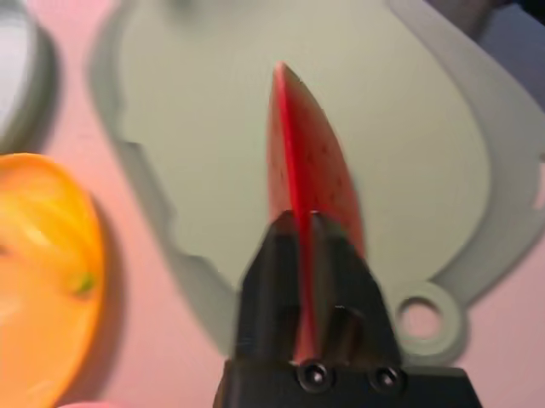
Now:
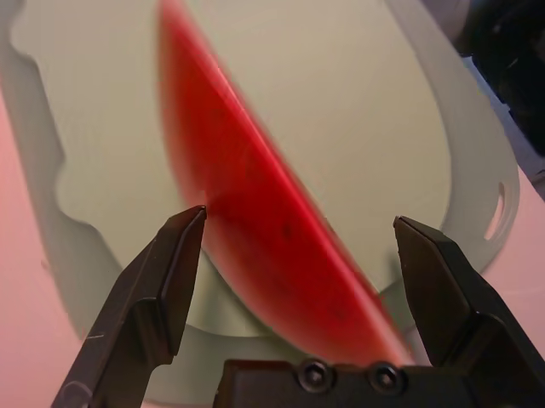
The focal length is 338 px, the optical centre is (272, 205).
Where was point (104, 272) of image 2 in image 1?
[215, 290]
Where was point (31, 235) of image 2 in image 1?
[160, 272]
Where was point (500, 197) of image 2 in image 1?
[542, 165]
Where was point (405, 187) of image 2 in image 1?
[446, 176]
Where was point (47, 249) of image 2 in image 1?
[172, 280]
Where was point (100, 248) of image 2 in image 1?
[209, 273]
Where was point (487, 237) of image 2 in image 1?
[536, 207]
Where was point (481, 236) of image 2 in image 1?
[529, 206]
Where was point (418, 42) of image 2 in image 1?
[434, 43]
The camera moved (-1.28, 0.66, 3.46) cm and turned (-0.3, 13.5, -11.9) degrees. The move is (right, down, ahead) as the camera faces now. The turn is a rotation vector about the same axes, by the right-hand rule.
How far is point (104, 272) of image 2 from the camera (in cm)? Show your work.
In image 1: (215, 290)
Lens distortion: small
With the camera's turn undone = (215, 290) rotated by (0.3, -13.5, 11.9) degrees = (111, 271)
Shift in x = 111 − 104 = 7 px, too small to triangulate
Depth ≈ 15.9 cm
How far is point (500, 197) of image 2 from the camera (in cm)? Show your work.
In image 1: (542, 165)
Lens distortion: small
With the camera's turn undone = (542, 165) rotated by (0.3, -13.5, 11.9) degrees = (433, 210)
Shift in x = 433 − 500 = -67 px
Pixels from centre = 433 − 272 = 161 px
Depth = (focal length × move right − pixels from centre × move ahead) / shift = (338 × (-1.28) − 161 × 3.46) / (-67) = (-432.64 − 557.06) / (-67) = -989.7 / (-67) = 14.8 cm
